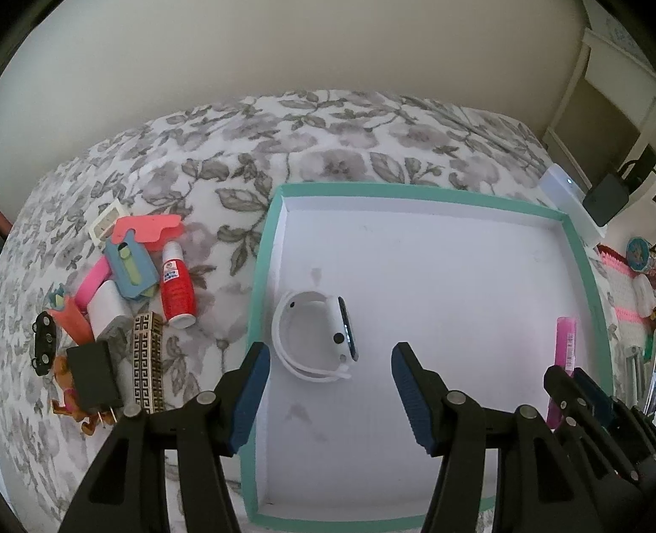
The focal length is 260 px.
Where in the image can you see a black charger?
[93, 380]

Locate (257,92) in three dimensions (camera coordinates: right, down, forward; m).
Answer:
(-0.115, -0.289, 0.350)

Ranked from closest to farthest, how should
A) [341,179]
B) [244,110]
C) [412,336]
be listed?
[412,336]
[341,179]
[244,110]

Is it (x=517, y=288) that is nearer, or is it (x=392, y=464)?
(x=392, y=464)

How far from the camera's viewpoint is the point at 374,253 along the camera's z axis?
19.4cm

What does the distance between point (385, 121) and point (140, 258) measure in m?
0.309

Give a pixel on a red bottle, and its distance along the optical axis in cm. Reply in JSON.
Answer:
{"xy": [177, 291], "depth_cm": 16.8}

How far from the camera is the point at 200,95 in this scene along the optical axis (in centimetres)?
35.1

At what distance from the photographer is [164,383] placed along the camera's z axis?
0.500 ft

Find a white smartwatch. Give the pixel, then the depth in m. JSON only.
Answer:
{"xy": [313, 338], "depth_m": 0.165}

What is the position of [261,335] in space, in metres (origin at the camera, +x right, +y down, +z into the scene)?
(-0.041, 0.042, 0.151)

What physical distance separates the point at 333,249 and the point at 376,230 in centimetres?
3.8

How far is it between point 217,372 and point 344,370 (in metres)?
0.088

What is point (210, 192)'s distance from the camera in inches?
9.33

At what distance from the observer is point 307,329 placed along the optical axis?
0.552 ft

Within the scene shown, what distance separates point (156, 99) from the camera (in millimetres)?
339

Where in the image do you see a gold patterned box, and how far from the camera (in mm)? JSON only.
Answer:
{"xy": [146, 367], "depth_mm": 144}

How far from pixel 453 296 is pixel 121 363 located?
0.276m

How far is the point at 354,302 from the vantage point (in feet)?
0.578

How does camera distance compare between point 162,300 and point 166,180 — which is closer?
point 162,300

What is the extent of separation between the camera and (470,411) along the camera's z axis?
0.063m

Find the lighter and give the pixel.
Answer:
(565, 346)
